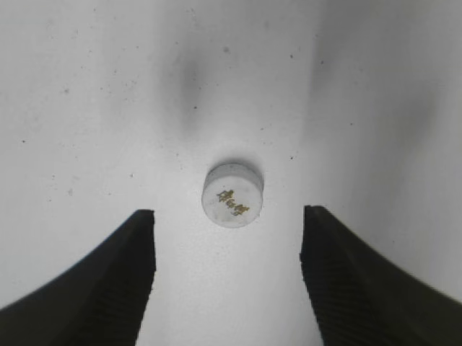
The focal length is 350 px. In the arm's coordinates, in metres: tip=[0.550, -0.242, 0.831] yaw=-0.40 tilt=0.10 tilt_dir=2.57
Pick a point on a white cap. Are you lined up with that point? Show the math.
White cap: at (233, 187)
Going straight down, the gripper lands at: (236, 174)
Gap right in the image ≈ -0.002 m
Gap up in the image ≈ -0.006 m
Image right, in the arm's axes = (cos(yaw), sin(yaw)) = (cos(-0.40), sin(-0.40)) = (0.921, -0.389)
Image up, in the arm's axes = (-sin(yaw), cos(yaw)) = (0.389, 0.921)
Move = gap right × image right + gap up × image up = -0.002 × (0.921, -0.389) + (-0.006) × (0.389, 0.921) = (-0.004, -0.005) m
Goal = tip + move = (0.550, -0.242) + (-0.004, -0.005) = (0.546, -0.247) m
Distance to move = √((-0.004)² + (-0.005)²) = 0.006 m
Lined up (within 0.02 m)? 0.006 < 0.02, so yes
